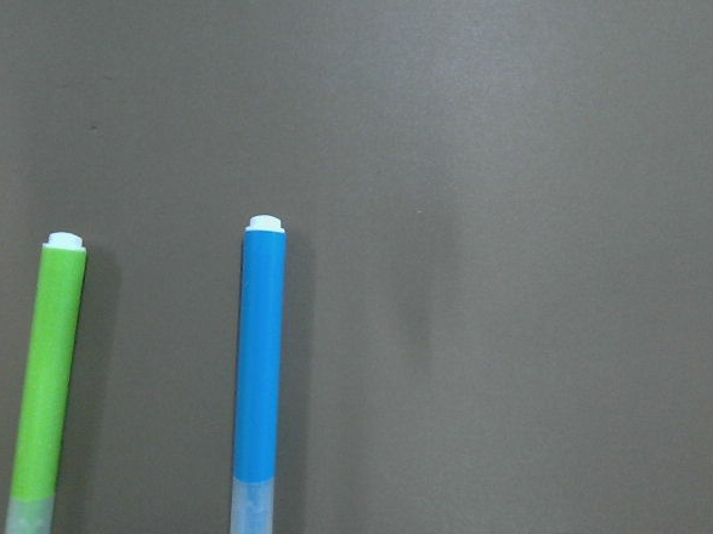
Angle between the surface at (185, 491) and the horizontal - 0°
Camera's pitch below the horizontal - 87°
